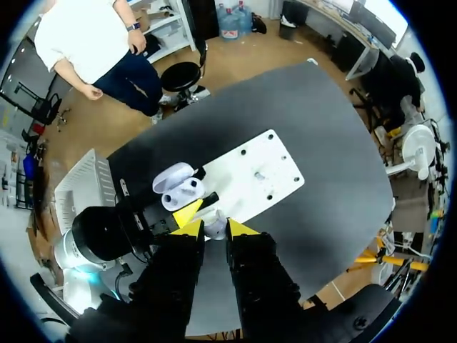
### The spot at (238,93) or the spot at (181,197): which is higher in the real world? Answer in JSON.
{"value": "spot at (181,197)"}

